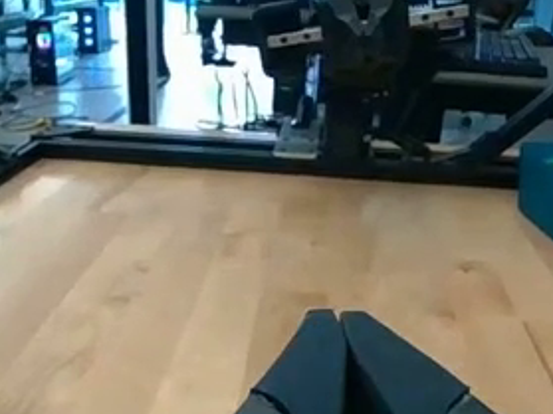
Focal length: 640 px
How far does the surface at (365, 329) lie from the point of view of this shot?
9.7 cm.
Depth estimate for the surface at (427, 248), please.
55.2 cm.
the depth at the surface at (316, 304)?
45.4 cm.
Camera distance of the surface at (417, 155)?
74.5 cm.
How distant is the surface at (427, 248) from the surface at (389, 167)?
17.9 cm.
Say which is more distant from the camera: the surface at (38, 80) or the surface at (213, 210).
The surface at (38, 80).
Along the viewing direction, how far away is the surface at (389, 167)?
71.2 cm.
